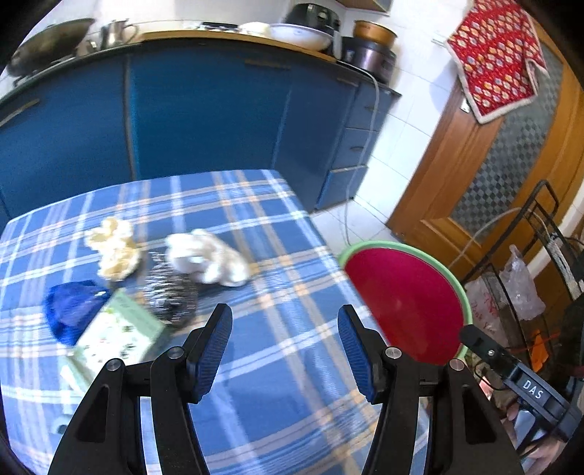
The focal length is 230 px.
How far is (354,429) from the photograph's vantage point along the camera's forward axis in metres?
0.135

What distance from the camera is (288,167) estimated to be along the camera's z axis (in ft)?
2.767

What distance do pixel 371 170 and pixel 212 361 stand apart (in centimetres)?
143.3

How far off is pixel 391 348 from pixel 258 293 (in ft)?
0.497

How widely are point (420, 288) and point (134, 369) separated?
0.436 meters

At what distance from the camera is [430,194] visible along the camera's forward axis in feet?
3.288

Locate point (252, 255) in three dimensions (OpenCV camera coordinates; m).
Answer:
(-0.036, 0.006, 0.241)

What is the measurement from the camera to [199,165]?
576mm

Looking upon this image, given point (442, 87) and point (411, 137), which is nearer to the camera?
point (442, 87)

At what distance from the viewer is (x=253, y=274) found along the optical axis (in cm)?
22.5

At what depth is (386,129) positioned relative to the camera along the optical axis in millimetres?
1085

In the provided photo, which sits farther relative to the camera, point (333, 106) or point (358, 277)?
point (333, 106)

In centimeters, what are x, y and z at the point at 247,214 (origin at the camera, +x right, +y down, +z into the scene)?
(-5.1, -4.5, 28.5)

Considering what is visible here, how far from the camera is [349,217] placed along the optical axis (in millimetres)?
1323

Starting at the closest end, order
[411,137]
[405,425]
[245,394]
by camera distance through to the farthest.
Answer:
1. [405,425]
2. [245,394]
3. [411,137]

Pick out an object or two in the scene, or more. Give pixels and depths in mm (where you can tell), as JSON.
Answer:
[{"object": "blue crumpled wrapper", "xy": [71, 311]}, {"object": "wooden door", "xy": [475, 164]}, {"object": "green-white carton", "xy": [117, 334], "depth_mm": 127}, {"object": "blue plaid tablecloth", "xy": [277, 256], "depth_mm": 248}, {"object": "yellowish crumpled paper", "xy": [115, 252], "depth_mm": 167}, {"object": "dark speckled wad", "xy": [170, 294], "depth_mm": 150}]

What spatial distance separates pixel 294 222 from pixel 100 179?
48.4 cm

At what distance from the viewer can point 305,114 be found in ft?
2.264
